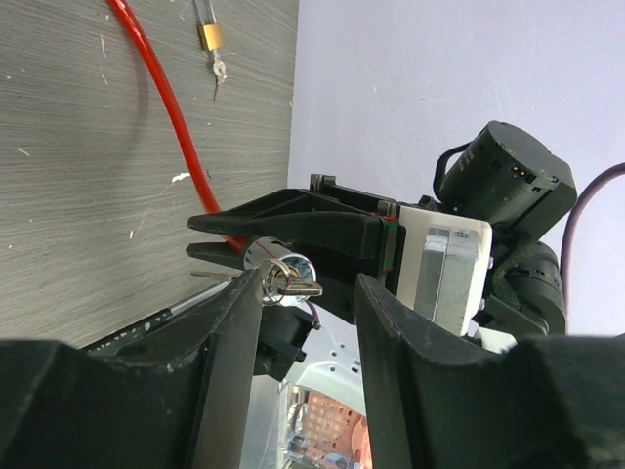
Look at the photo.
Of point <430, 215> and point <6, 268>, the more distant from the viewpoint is point <6, 268>.
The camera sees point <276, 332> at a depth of 0.44 metres.
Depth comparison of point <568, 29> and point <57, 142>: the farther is point <568, 29>.
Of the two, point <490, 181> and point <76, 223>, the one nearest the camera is point <490, 181>.
